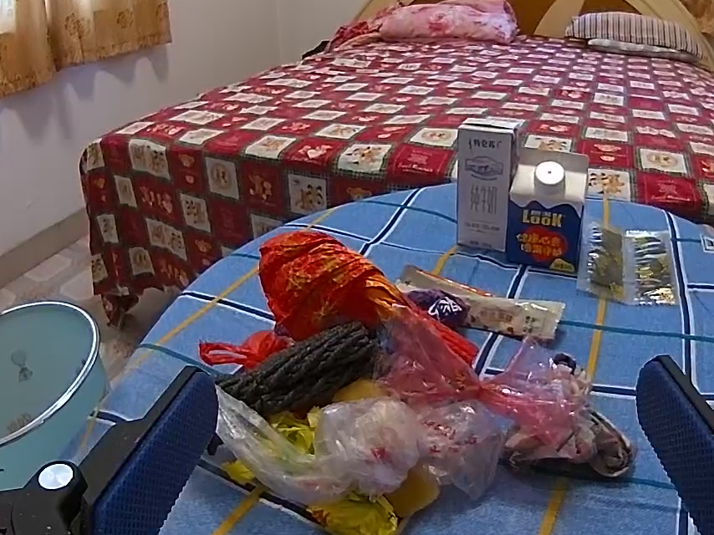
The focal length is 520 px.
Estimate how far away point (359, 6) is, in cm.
275.9
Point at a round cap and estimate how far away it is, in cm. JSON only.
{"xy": [549, 174], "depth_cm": 47.1}
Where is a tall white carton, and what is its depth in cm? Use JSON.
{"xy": [488, 194], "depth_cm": 51.3}
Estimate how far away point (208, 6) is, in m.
2.361
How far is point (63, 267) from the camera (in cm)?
162.8
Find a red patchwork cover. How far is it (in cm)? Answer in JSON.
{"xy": [373, 125], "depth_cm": 96.8}
